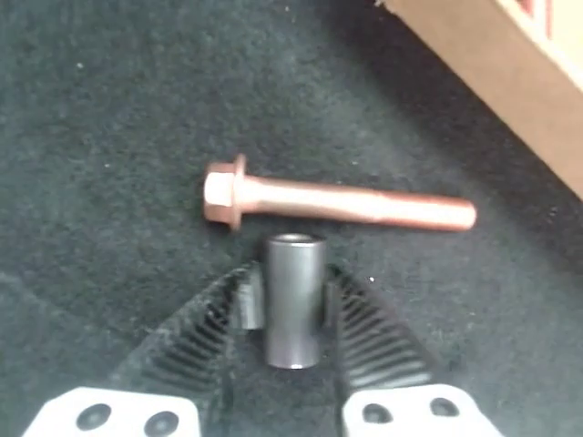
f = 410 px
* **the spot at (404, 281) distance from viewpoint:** 5.8in
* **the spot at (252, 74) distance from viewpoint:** 5.5in
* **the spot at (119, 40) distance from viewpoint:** 5.5in
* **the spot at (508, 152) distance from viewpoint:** 5.7in
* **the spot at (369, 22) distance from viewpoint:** 5.5in
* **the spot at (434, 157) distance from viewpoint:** 5.7in
